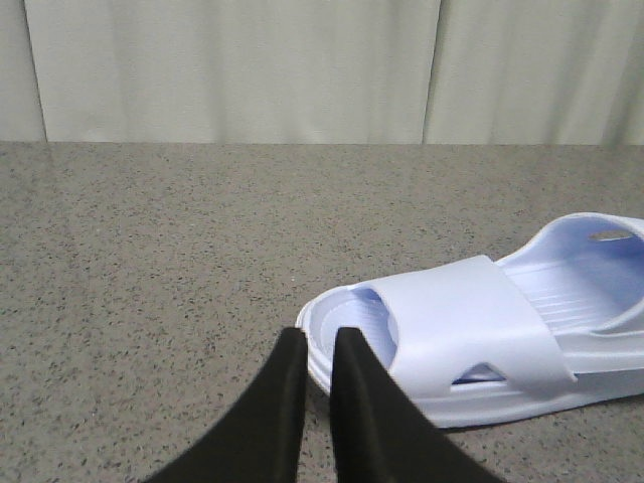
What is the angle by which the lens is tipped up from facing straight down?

approx. 58 degrees

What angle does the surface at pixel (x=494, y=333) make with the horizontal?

approx. 40 degrees

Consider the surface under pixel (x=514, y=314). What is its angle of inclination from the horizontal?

approx. 22 degrees

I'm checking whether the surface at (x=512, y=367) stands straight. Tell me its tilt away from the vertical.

approx. 27 degrees

